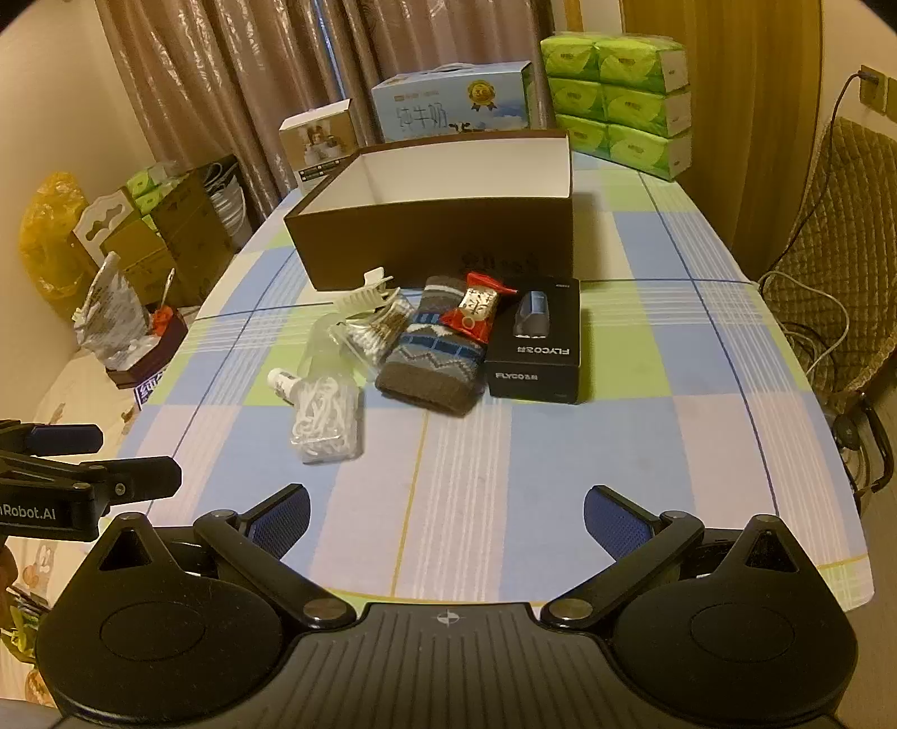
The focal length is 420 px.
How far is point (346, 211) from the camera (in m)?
0.431
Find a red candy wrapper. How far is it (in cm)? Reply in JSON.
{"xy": [475, 314], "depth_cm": 37.0}
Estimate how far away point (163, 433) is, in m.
0.424
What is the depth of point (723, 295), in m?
0.405
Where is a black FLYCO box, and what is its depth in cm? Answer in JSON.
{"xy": [533, 342], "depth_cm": 34.8}
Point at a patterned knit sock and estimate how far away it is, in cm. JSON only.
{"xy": [431, 368], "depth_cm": 37.0}
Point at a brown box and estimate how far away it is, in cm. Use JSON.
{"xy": [459, 203], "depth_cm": 39.7}
